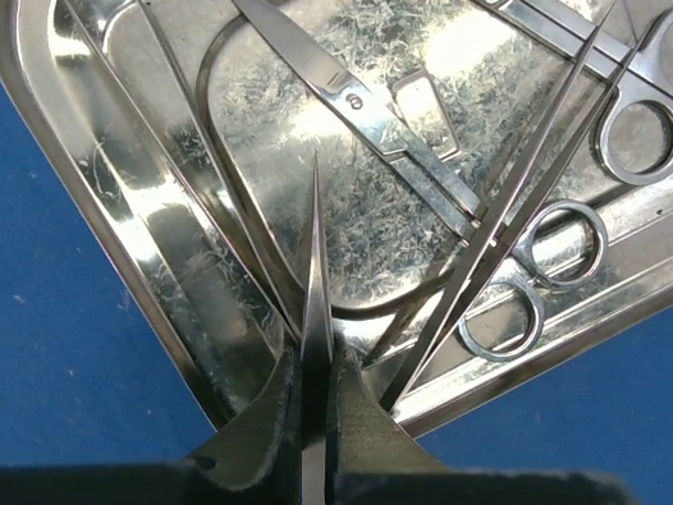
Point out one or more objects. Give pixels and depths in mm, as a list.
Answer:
- steel tray (127, 217): 135 mm

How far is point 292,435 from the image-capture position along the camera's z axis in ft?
0.275

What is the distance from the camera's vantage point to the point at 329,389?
10.9 centimetres

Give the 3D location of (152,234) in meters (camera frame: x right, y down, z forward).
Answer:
(-0.050, -0.005, 0.137)

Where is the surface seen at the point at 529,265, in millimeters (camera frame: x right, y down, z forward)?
(58, 4, 149)

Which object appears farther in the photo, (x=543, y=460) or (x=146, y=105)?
(x=543, y=460)

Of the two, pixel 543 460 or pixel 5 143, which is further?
pixel 543 460

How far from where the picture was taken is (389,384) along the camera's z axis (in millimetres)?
150

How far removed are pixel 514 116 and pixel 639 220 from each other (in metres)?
0.052

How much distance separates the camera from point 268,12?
13.2 cm

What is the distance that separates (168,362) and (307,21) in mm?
102

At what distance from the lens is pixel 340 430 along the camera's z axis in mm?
85

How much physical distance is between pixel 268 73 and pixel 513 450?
5.40 inches

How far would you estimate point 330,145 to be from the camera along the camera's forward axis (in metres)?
0.138

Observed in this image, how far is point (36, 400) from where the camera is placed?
0.473ft

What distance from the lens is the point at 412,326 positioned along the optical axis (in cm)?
14.8

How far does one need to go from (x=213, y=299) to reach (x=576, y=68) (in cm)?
12.2
